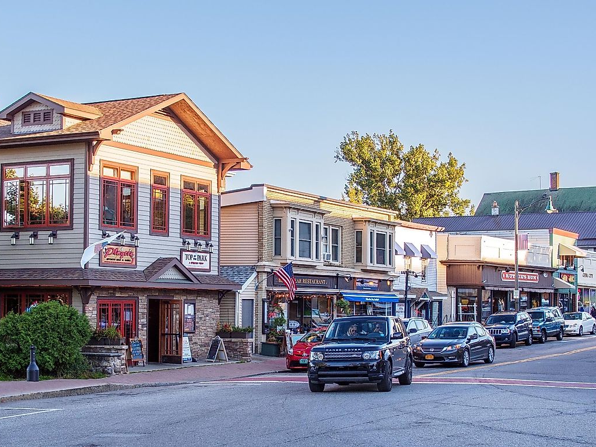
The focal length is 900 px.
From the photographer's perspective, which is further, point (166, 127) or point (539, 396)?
point (166, 127)

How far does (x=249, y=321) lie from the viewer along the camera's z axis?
3591 cm

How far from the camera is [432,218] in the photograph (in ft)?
256

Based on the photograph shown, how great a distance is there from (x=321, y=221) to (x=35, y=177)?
50.4 feet

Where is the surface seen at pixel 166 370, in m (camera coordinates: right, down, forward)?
(-4.13, 4.61, 28.17)

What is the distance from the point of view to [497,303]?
60.5 meters

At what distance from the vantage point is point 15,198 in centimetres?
2843

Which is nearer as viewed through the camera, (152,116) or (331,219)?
(152,116)

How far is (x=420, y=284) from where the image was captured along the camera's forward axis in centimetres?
5050

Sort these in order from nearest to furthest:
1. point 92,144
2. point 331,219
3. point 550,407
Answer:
point 550,407 → point 92,144 → point 331,219

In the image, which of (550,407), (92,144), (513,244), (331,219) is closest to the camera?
(550,407)

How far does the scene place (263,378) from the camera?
2633cm

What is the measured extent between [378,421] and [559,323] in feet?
113

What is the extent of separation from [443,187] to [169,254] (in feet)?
163

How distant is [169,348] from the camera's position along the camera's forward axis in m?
31.0

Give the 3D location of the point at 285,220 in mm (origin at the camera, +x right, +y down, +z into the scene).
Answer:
(-533, -109, 37528)

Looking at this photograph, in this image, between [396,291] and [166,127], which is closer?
[166,127]

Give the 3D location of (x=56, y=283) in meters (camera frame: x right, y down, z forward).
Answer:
(-7.18, 1.76, 26.60)

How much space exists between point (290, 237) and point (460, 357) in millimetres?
10935

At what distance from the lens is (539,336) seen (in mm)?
45025

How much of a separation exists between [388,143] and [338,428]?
207 ft

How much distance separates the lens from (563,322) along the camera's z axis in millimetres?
48186

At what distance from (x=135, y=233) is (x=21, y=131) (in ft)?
16.0
